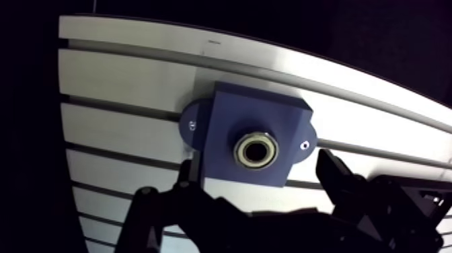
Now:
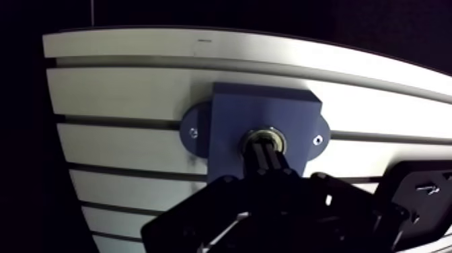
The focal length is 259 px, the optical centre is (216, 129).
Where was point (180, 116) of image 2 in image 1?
[181, 109]
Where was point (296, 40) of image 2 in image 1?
[297, 52]
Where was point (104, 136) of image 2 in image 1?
[106, 120]
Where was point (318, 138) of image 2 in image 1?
[305, 143]
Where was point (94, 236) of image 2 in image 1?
[80, 217]
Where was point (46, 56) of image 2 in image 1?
[60, 36]
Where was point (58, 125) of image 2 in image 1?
[62, 104]
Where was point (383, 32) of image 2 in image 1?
[376, 54]
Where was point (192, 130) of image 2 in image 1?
[191, 123]
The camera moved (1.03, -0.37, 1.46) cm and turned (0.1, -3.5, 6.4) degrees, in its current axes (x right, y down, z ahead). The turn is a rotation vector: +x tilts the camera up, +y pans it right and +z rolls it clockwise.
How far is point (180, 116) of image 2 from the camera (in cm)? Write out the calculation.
Match in image 1: (181, 109)
Lens distortion: small
Without the rotation = (181, 109) rotated by (-0.1, 3.5, -6.4) degrees = (195, 113)
Parallax in x = 195 - 180 = 15 px
Pixels from centre = 195 - 216 = -21 px
Depth = (focal length * move right - pixels from centre * move ahead) / parallax = (259 * 1.03 - (-21) * 1.46) / 15 = (266.77 - (-30.66)) / 15 = 297.43 / 15 = 19.8 cm
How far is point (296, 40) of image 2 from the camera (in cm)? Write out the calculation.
Match in image 1: (297, 52)
Lens distortion: too large to triangulate
Depth: about 16.9 cm
